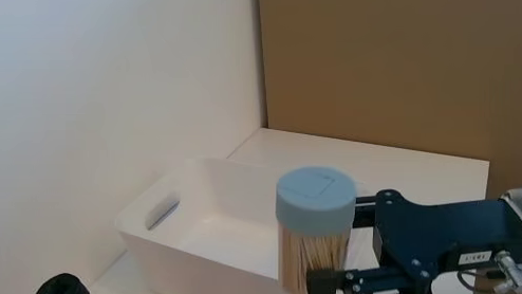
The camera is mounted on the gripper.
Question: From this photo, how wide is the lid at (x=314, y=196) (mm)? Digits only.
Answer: 47

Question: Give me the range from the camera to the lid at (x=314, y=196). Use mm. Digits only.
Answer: 250

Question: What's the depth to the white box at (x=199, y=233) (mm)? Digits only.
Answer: 670

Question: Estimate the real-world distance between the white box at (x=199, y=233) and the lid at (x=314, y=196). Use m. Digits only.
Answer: 0.448

